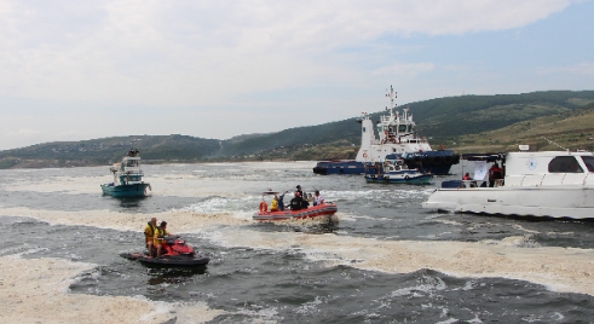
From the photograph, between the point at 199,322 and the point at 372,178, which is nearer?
the point at 199,322

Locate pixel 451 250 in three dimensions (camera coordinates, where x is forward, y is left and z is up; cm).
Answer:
(1657, -515, -296)

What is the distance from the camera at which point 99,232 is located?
23.0 metres

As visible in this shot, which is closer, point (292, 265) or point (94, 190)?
point (292, 265)

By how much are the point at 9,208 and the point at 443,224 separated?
99.7 ft

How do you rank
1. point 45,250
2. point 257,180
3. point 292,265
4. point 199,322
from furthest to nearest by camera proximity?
1. point 257,180
2. point 45,250
3. point 292,265
4. point 199,322

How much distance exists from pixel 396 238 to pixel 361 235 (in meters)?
1.60

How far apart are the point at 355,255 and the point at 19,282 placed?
1005cm

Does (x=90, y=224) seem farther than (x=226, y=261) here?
Yes

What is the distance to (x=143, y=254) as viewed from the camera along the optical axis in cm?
1606

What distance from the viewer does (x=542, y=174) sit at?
22824 mm

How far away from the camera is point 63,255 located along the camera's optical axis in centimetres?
1794

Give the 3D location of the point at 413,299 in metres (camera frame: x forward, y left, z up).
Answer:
(11.63, -2.73, -3.23)

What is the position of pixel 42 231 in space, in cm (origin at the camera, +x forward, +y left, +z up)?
(2390, 1238, -339)

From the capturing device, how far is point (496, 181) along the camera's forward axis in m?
25.1

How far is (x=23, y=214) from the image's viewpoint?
3113cm

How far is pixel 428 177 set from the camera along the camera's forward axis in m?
48.7

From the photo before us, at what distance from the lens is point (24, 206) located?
37413 mm

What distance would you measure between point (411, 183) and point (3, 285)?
1590 inches

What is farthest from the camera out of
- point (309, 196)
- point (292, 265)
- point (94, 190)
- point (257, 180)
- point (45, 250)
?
point (257, 180)

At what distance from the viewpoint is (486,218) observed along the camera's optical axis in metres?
23.9

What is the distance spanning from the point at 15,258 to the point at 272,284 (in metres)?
10.3

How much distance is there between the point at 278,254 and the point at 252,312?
583 cm
